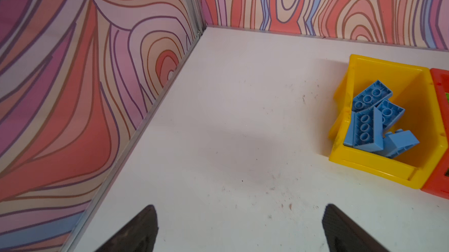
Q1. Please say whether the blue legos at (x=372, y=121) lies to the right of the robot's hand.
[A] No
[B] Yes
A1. B

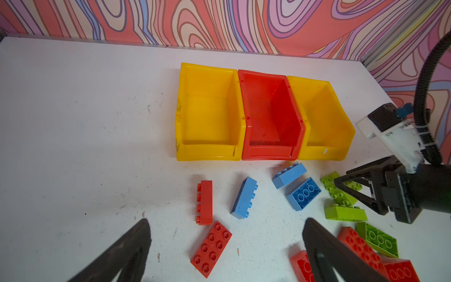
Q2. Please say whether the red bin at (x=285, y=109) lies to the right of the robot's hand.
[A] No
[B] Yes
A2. B

